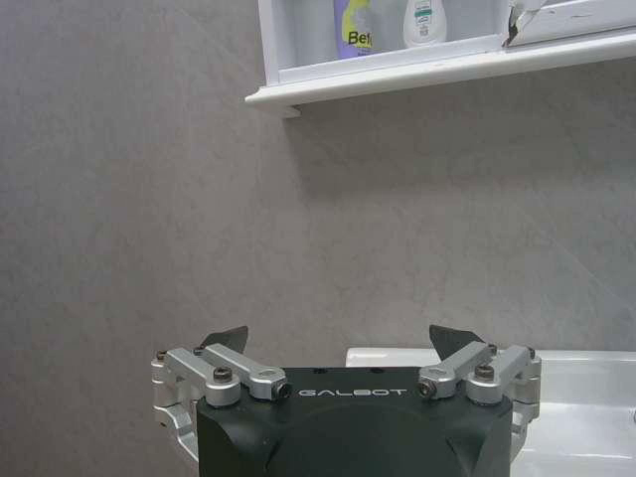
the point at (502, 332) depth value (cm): 56.2
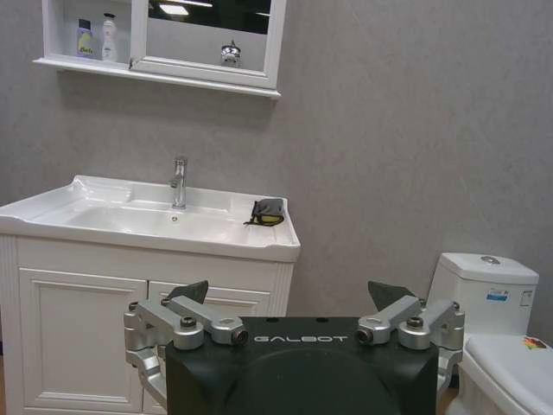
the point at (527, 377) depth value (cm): 103.3
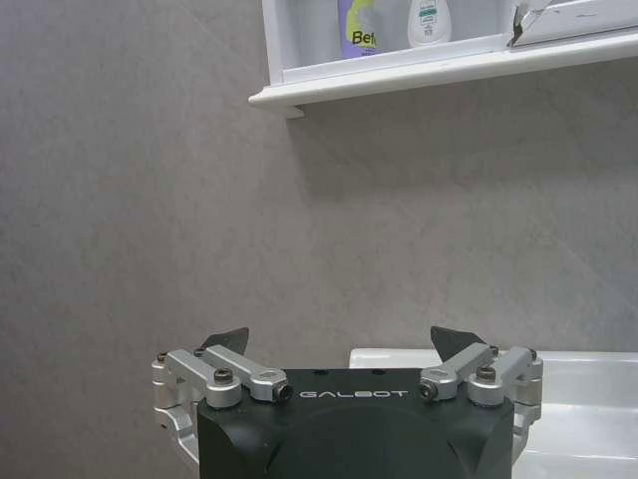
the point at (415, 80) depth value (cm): 42.8
